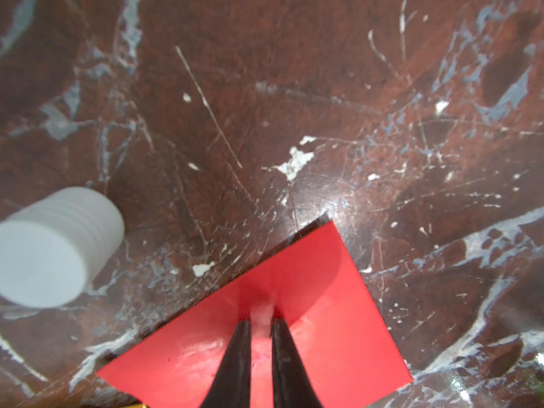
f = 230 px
[request] To slide the white cap at column 42, row 254 horizontally in the image until it touches the smooth red envelope, which way does the white cap at column 42, row 254 move, left or right?
[reply] right
[request] From the camera's spot, on which side of the smooth red envelope should I tell someone to look for the white cap at column 42, row 254, right or left?
[reply] left
